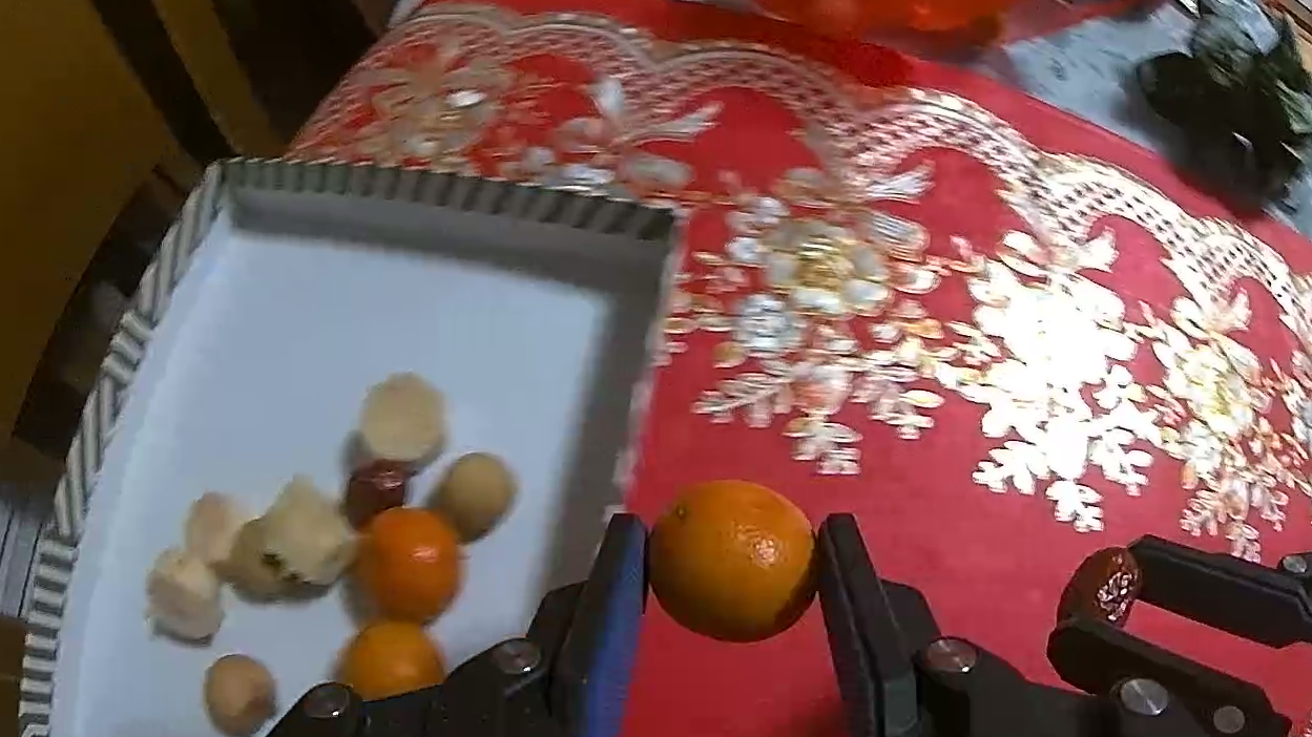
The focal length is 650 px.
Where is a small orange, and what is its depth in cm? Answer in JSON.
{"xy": [730, 547], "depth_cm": 10.7}
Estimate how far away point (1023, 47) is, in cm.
37.8
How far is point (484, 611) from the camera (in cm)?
18.7
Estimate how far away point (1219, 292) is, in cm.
29.0
